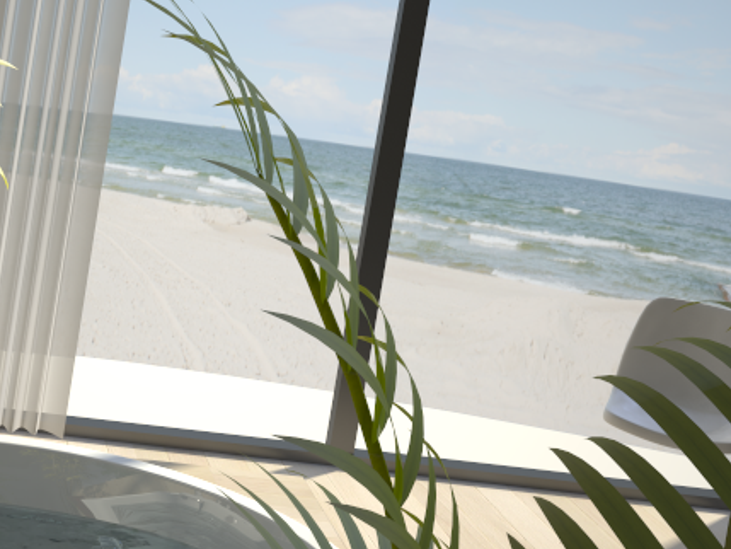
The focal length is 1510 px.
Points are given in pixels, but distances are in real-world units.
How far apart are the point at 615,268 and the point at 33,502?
39.2ft

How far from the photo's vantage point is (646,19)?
14774 mm

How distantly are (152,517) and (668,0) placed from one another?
39.4ft

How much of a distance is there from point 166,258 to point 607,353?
14.5ft

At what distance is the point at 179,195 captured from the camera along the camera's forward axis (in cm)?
1470

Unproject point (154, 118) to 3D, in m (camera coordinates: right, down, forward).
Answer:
(-2.05, -1.51, 14.50)

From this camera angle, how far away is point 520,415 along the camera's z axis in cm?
1540

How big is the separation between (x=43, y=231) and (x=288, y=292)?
11.0 meters

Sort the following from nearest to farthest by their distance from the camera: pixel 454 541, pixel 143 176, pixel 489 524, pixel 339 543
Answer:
pixel 454 541, pixel 339 543, pixel 489 524, pixel 143 176

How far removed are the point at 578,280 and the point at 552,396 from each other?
46.3 inches

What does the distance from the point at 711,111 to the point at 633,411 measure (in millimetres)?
11120

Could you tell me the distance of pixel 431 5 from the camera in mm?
14693

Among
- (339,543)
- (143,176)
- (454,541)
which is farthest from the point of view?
(143,176)

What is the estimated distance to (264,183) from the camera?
63 cm

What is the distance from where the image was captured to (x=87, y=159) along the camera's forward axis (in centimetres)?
414

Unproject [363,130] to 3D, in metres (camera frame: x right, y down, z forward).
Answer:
(-0.02, -1.41, 14.85)

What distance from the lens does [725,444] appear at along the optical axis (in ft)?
13.4

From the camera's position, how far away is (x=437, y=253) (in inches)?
595

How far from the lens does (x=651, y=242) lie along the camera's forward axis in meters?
15.1

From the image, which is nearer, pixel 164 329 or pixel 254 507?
pixel 254 507

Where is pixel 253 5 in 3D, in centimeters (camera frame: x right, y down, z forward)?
(-108, -260, 1448)

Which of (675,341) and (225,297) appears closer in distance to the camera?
(675,341)

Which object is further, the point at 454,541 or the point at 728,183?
the point at 728,183
